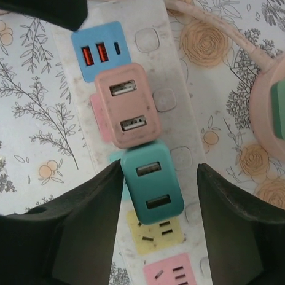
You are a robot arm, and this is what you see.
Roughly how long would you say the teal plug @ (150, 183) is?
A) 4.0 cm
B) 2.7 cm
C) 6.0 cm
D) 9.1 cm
A) 4.0 cm
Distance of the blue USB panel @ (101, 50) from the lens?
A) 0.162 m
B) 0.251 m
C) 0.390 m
A) 0.162 m
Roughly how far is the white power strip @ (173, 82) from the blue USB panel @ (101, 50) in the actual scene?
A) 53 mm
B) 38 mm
A) 53 mm
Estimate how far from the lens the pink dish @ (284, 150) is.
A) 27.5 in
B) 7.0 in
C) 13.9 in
B) 7.0 in
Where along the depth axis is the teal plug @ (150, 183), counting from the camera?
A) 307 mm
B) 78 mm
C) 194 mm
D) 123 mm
D) 123 mm
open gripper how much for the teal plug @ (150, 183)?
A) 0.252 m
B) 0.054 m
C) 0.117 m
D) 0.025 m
D) 0.025 m
